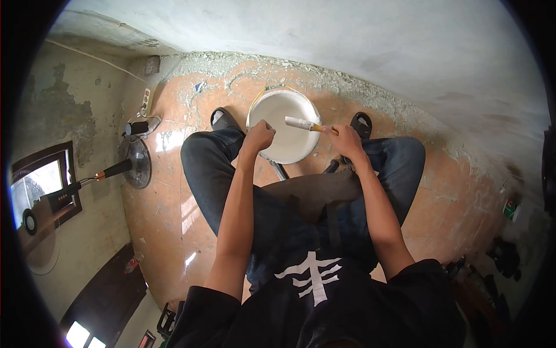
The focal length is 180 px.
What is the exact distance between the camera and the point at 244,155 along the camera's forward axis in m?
0.376

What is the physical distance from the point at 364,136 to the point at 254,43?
67.8 cm

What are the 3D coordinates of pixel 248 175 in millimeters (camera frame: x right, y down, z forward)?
(-76, 9, 374)

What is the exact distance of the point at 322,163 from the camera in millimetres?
914

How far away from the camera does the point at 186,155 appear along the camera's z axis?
36.5 cm

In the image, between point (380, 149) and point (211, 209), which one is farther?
point (380, 149)

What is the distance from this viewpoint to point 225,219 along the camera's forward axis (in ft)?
1.091

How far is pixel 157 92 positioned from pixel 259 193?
3.215 feet

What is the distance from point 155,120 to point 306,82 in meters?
0.915

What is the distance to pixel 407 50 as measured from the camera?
34.0 cm

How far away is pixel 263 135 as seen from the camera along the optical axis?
0.406 metres

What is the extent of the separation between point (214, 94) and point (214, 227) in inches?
28.59

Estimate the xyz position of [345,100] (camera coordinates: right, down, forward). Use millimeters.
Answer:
(313, -361, 830)

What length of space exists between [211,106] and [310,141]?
21.84 inches

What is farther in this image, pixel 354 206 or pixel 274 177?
pixel 274 177

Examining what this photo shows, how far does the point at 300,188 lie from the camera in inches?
18.93

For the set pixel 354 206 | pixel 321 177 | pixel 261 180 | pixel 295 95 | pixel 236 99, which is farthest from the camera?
pixel 261 180

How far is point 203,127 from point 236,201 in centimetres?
69.6

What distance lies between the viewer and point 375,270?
0.423m

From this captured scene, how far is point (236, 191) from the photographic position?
0.360 metres

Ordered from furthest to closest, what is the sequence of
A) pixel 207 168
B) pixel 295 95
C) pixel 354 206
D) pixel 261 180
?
pixel 261 180 > pixel 295 95 > pixel 354 206 > pixel 207 168

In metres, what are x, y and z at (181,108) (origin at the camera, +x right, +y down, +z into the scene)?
(-0.590, -0.358, 0.847)

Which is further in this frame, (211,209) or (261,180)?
(261,180)
